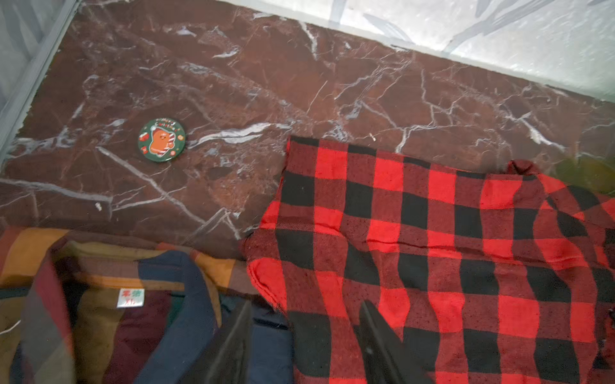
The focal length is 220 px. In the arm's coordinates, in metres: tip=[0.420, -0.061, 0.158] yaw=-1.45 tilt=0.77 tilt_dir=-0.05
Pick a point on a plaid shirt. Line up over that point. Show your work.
Plaid shirt: pixel (479, 258)
Spot straight below the gripper: (284, 287)
Gap right in the picture ≈ 0.242 m
Gap up in the picture ≈ 0.024 m
Picture right, in the arm's axes = (cos(yaw), sin(yaw)) = (cos(-1.45), sin(-1.45)) = (0.121, -0.993)
Picture up, in the arm's axes = (-sin(yaw), cos(yaw)) = (0.993, 0.121)
Move = gap right × picture right + gap up × picture up = 0.242 × (0.121, -0.993) + 0.024 × (0.993, 0.121) = (0.053, -0.237) m
New position = tip + move = (0.420, -0.061) + (0.053, -0.237) = (0.473, -0.298) m
Distance to move = √(0.053² + (-0.237)²) = 0.243 m
Lined up before the move (within 0.02 m)? 0.243 ≥ 0.02, so no
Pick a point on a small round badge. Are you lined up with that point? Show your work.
Small round badge: pixel (161, 141)
Spot straight below the gripper: (284, 287)
Gap right in the picture ≈ -0.138 m
Gap up in the picture ≈ 0.141 m
Picture right, in the arm's axes = (cos(yaw), sin(yaw)) = (cos(-1.45), sin(-1.45)) = (0.121, -0.993)
Picture up, in the arm's axes = (-sin(yaw), cos(yaw)) = (0.993, 0.121)
Move = gap right × picture right + gap up × picture up = -0.138 × (0.121, -0.993) + 0.141 × (0.993, 0.121) = (0.123, 0.154) m
New position = tip + move = (0.420, -0.061) + (0.123, 0.154) = (0.543, 0.093) m
Distance to move = √(0.123² + 0.154²) = 0.197 m
Lined up (within 0.02 m)? 0.197 ≥ 0.02, so no
